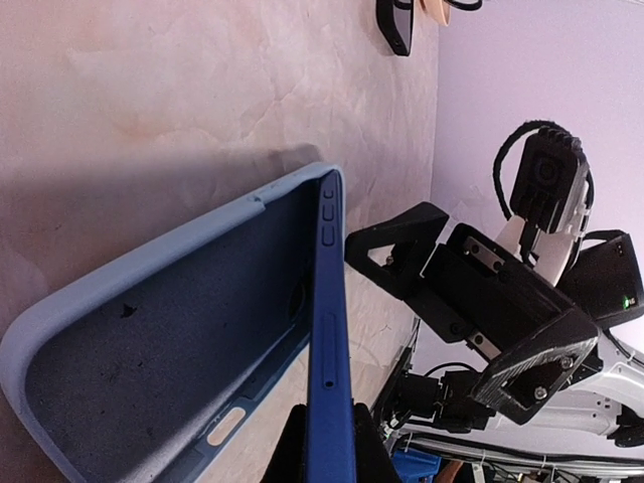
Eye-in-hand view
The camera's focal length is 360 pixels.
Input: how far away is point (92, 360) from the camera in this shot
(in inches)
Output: 3 in.
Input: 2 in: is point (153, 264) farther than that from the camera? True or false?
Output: True.
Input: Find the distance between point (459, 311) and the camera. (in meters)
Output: 0.21 m.
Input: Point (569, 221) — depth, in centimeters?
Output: 17 cm.
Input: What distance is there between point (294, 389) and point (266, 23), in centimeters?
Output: 17 cm.
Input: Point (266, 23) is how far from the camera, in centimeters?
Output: 11 cm.
